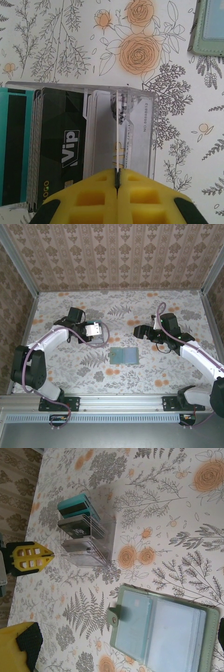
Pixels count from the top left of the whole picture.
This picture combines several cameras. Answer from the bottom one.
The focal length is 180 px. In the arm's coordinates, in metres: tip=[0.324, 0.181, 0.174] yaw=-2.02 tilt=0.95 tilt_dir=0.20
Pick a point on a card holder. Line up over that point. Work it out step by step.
Card holder: at (163, 627)
Where the gripper would land: (217, 616)
Gap right in the image ≈ -0.070 m
Gap up in the image ≈ -0.014 m
Image right, in the arm's axes = (cos(yaw), sin(yaw)) = (cos(-2.02), sin(-2.02)) = (-0.434, -0.901)
Image up, in the arm's axes = (-sin(yaw), cos(yaw)) = (0.901, -0.434)
Move = gap right * image right + gap up * image up = -0.070 * (-0.434, -0.901) + (-0.014) * (0.901, -0.434) = (0.018, 0.069) m
Goal = tip + move = (0.324, 0.181) + (0.018, 0.069) = (0.342, 0.250) m
Distance to move = sqrt(0.018^2 + 0.069^2) = 0.071 m
Lined up already (within 0.02 m)? 0.071 >= 0.02, so no
